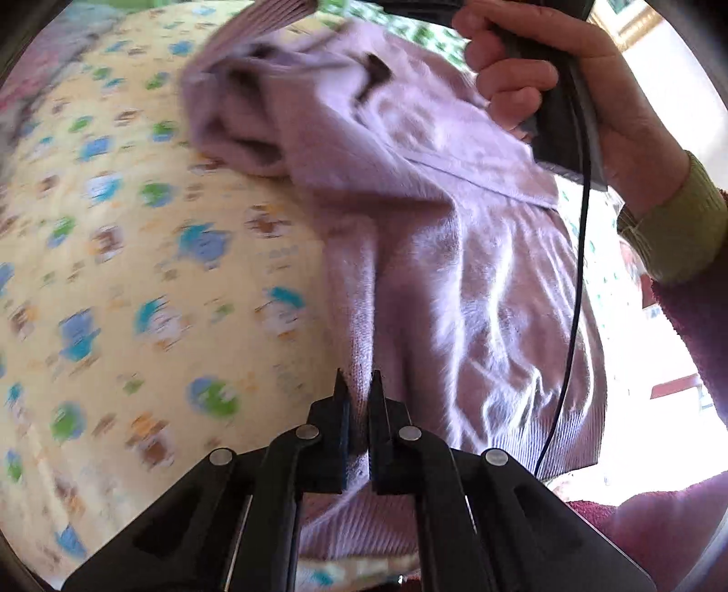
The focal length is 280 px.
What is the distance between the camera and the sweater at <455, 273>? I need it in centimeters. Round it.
16 cm
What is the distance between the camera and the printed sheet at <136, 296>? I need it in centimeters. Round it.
13 cm
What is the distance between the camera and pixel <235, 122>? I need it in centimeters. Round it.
17 cm
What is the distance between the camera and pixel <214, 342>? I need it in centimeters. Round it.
14 cm
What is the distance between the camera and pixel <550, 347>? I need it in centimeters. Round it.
25 cm
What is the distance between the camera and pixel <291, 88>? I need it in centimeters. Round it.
15 cm
